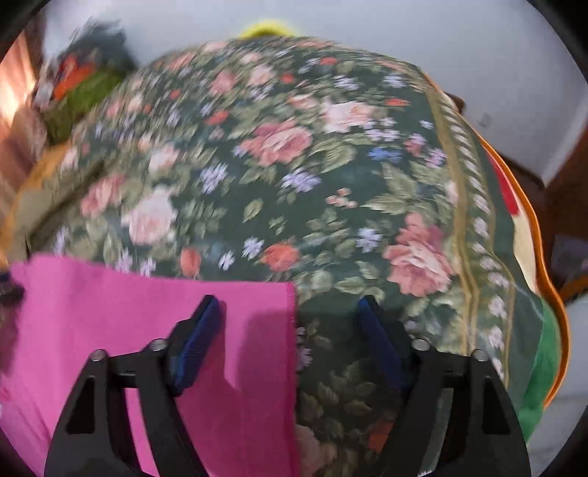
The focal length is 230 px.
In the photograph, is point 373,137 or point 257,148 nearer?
point 373,137

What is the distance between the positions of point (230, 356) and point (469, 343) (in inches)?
5.47

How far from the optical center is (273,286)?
128 millimetres

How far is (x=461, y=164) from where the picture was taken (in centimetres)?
15.7

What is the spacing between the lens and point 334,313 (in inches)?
4.82

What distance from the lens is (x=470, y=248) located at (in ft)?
0.404

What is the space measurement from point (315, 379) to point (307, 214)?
11.4 cm

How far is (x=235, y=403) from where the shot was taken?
90mm

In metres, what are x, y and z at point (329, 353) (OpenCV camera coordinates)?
(0.022, 0.058, 0.107)

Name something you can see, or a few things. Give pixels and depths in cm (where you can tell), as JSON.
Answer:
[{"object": "white wall", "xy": [441, 44]}, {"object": "pink pants", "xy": [146, 312], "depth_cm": 12.1}]

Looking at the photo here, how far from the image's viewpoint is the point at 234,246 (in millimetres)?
168

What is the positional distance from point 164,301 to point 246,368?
0.069 meters

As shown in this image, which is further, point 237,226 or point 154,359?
point 237,226

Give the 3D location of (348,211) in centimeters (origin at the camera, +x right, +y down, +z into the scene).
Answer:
(4.5, -2.3, 16.3)

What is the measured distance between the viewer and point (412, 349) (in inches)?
2.61

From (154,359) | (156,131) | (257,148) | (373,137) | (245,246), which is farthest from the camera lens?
(156,131)

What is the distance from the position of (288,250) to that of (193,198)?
94 mm

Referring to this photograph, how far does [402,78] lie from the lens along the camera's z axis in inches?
8.76
